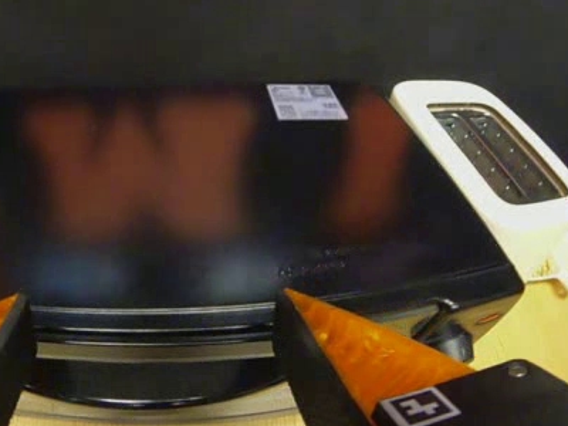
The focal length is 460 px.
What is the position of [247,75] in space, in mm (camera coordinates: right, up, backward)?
(-45, 210, -601)

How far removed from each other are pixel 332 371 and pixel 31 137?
21.6cm

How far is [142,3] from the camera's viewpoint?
490 millimetres

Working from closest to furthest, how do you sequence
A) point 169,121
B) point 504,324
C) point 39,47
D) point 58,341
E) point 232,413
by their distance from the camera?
point 58,341 → point 169,121 → point 232,413 → point 504,324 → point 39,47

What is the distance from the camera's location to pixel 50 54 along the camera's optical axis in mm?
516

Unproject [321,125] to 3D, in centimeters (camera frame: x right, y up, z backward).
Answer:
(2.4, 5.9, -27.7)

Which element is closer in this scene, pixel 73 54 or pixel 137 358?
pixel 137 358

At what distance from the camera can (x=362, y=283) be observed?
0.191 m

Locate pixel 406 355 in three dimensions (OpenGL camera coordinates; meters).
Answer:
(0.036, -0.045, -0.120)

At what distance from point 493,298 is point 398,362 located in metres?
0.104

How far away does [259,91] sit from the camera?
11.82 inches

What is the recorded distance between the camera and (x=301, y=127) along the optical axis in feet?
0.900

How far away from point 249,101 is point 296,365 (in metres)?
0.204

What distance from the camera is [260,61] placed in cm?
58.8

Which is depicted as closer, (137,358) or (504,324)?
(137,358)

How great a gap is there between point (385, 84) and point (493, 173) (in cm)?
37.7

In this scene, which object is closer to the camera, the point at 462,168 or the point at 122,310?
the point at 122,310

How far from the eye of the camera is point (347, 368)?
0.115 metres

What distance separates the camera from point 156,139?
24.6cm

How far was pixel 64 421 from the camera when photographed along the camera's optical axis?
0.926ft

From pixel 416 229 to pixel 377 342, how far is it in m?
0.102

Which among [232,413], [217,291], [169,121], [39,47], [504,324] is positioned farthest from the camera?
[39,47]

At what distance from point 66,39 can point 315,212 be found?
18.74 inches
